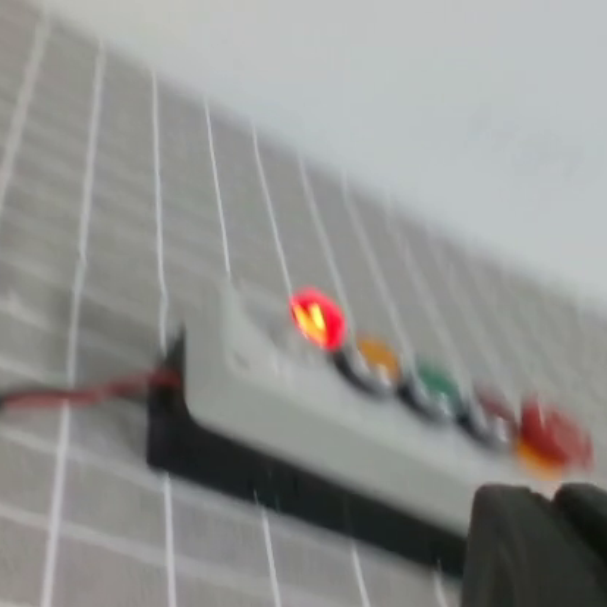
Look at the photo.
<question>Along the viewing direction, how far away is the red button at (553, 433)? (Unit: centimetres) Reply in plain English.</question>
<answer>That's 39.7 centimetres.</answer>
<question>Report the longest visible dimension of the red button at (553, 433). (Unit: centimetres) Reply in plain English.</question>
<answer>Roughly 3.7 centimetres at its longest.</answer>
